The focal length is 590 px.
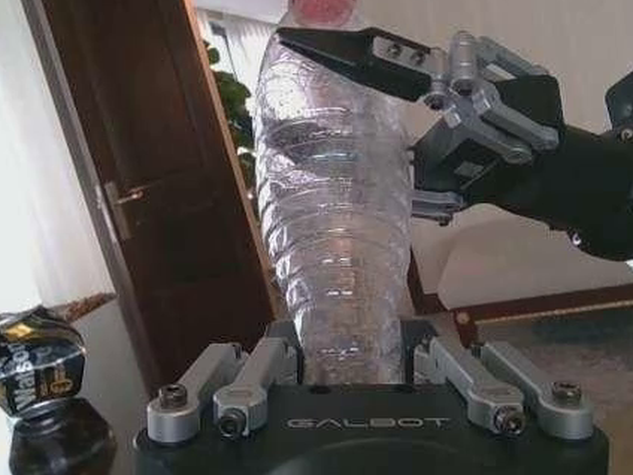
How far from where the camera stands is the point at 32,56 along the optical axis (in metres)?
2.243

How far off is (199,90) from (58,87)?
0.762m

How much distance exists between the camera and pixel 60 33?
219.2 centimetres

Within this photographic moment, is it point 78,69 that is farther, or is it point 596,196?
point 78,69

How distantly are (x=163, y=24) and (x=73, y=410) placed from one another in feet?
8.070

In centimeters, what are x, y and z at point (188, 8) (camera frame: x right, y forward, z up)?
(-63.0, 284.1, 113.5)

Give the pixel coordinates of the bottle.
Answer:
[332,193]

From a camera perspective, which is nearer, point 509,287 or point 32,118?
point 509,287

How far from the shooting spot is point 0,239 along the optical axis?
3.016 meters

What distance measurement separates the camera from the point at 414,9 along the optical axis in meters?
2.454

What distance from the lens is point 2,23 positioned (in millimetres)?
2247

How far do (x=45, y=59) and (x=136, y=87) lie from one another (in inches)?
14.93

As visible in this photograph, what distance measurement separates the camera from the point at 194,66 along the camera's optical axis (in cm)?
285.0

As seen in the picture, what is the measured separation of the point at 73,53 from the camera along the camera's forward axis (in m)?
2.235

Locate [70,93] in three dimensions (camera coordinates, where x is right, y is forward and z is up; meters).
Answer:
(-0.932, 2.203, 0.549)

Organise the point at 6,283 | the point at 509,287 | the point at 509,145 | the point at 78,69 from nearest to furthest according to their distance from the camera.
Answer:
the point at 509,145 → the point at 509,287 → the point at 78,69 → the point at 6,283

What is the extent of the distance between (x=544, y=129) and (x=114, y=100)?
237.8cm

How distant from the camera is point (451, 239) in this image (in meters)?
2.607
